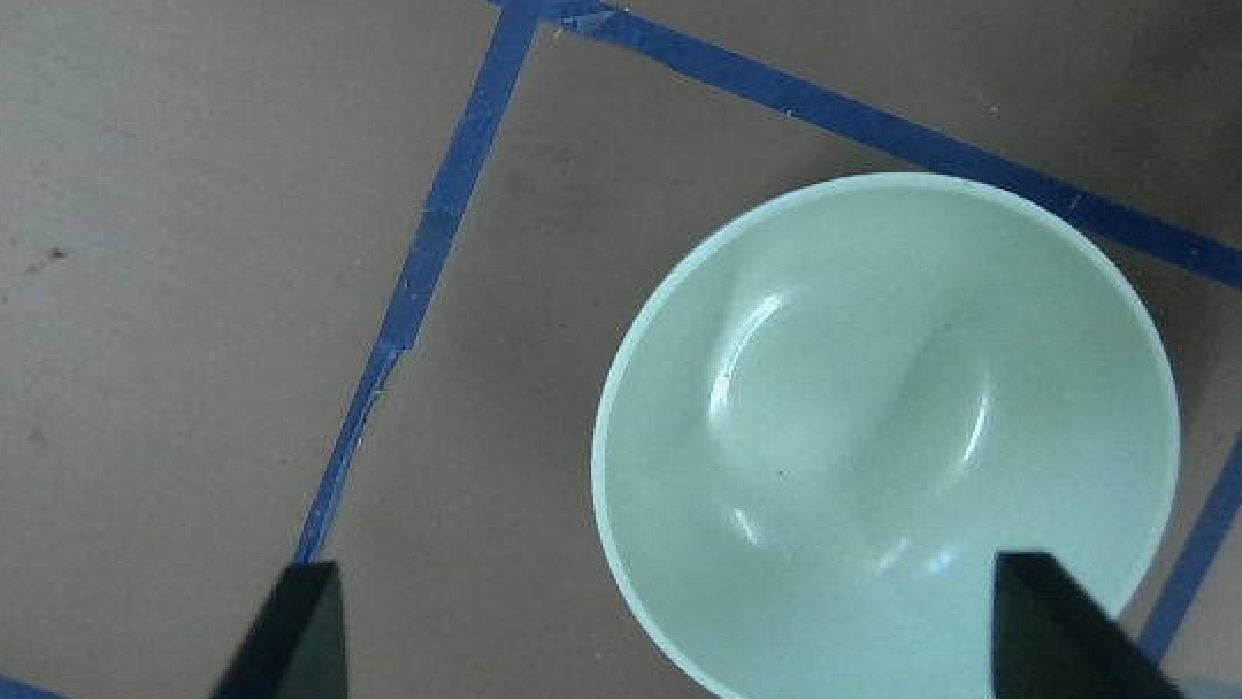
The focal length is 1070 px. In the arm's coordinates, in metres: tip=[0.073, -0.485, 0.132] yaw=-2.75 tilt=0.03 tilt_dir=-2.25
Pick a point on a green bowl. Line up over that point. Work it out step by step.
Green bowl: pixel (895, 378)
Going straight down, the gripper lands at: (622, 406)
Offset right in the image ~ 0.077 m
Offset up in the image ~ -0.007 m, ignoring height (the point only appears above the landing spot because of the viewpoint)
Image right, in the arm's axes = (cos(yaw), sin(yaw)) = (cos(-2.75), sin(-2.75)) = (-0.924, -0.382)
Image up, in the arm's axes = (-sin(yaw), cos(yaw)) = (0.382, -0.924)
Move = offset right * image right + offset up * image up = 0.077 * (-0.924, -0.382) + (-0.007) * (0.382, -0.924) = (-0.074, -0.023) m
New position = tip + move = (0.073, -0.485) + (-0.074, -0.023) = (-0.001, -0.508) m
Length of the move = sqrt((-0.074)**2 + (-0.023)**2) = 0.077 m
Already lined up (within 0.02 m)? 0.077 >= 0.02, so no
